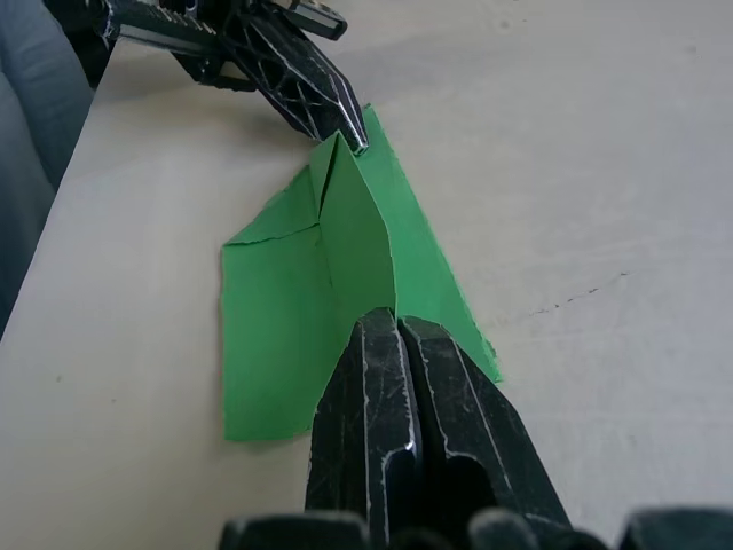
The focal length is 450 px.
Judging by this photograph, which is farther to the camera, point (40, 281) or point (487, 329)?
point (40, 281)

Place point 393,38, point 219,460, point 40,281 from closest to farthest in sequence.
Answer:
point 219,460
point 40,281
point 393,38

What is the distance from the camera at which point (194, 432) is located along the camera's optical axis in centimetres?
12.6

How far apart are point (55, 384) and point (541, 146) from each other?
0.635ft

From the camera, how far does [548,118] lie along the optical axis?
186mm

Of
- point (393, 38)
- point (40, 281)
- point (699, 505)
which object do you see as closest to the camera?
point (699, 505)

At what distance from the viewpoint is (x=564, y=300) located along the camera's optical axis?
131mm

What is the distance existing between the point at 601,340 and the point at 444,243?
0.184 feet

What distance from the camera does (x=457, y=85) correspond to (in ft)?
0.686

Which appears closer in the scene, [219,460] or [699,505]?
[699,505]

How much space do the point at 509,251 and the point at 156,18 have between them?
15.6cm

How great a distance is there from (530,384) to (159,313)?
12.3 cm

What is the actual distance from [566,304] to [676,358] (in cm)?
3.0

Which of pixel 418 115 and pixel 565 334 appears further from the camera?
pixel 418 115

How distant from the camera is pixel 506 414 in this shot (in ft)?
0.208

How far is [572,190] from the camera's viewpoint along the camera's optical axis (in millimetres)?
158

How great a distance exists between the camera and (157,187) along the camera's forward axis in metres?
0.200

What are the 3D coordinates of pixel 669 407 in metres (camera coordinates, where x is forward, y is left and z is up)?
(0.107, -0.073, -0.032)

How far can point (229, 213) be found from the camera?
0.182 metres

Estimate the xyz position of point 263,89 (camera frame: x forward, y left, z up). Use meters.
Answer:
(0.186, 0.043, 0.077)

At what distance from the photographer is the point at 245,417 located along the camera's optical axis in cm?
12.6

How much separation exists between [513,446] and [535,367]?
66 mm

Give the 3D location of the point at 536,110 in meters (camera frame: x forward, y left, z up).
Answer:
(0.191, -0.073, 0.070)
